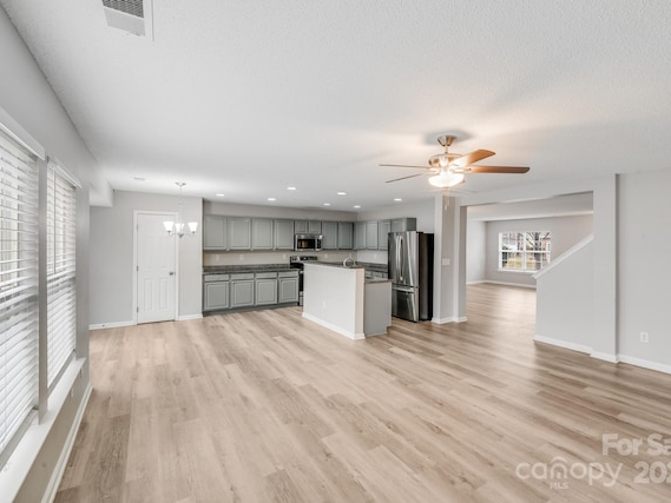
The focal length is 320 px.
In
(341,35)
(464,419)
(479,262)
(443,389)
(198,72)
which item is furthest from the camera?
(479,262)

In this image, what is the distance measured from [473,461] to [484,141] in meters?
2.58

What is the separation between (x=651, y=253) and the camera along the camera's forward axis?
3.83 metres

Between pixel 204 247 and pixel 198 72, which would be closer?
pixel 198 72

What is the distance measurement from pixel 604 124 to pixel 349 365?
3421mm

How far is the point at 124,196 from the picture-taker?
230 inches

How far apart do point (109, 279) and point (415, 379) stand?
213 inches

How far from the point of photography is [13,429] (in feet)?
5.13

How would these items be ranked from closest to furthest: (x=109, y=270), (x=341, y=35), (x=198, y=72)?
1. (x=341, y=35)
2. (x=198, y=72)
3. (x=109, y=270)

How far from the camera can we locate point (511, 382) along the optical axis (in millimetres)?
3438

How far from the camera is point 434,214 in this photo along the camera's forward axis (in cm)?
648

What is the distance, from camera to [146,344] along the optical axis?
4844 millimetres

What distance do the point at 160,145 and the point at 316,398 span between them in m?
2.89

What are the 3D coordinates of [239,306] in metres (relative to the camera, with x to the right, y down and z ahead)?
(-2.05, 1.20, 6.98)

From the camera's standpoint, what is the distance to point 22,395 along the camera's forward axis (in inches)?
67.5

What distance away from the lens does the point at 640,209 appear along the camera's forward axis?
3903mm

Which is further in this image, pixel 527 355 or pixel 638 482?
pixel 527 355

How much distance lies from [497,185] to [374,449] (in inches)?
168

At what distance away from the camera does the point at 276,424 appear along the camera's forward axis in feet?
8.72

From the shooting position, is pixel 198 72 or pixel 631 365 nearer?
pixel 198 72

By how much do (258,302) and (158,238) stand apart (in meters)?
2.36

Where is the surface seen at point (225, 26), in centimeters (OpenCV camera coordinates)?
(-49, -101, 145)

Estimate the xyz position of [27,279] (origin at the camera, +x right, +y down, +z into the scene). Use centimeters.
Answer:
(-165, 15, 177)
